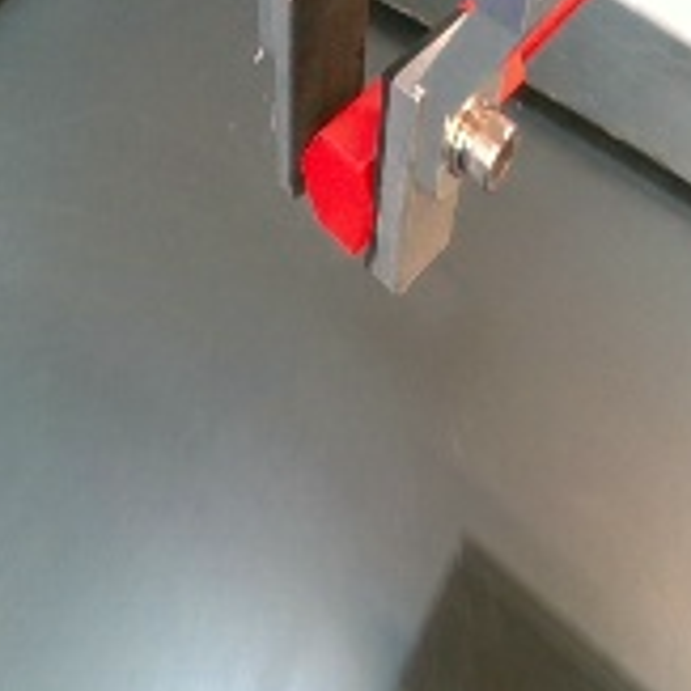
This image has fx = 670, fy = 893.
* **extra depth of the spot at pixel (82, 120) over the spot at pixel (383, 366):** 4.1 centimeters.
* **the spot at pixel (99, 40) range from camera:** 29.0 centimeters.
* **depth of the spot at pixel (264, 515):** 21.2 centimeters.
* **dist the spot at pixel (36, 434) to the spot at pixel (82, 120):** 10.7 centimeters.
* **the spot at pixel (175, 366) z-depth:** 23.1 centimeters.
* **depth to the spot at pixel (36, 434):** 22.1 centimeters.
